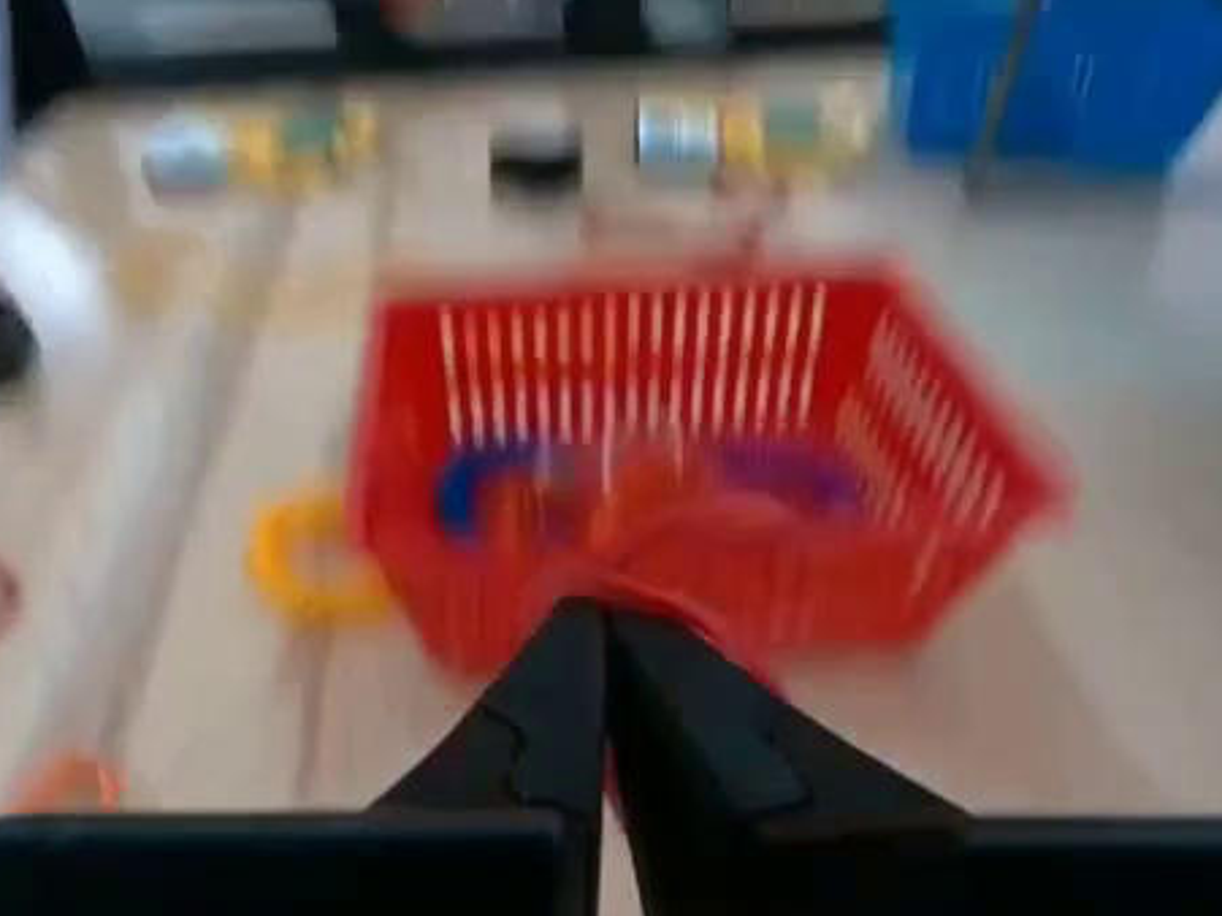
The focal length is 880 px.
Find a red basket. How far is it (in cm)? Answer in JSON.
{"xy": [770, 353], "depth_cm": 27.5}
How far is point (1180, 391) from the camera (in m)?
0.30
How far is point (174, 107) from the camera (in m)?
0.56
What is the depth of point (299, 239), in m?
0.41
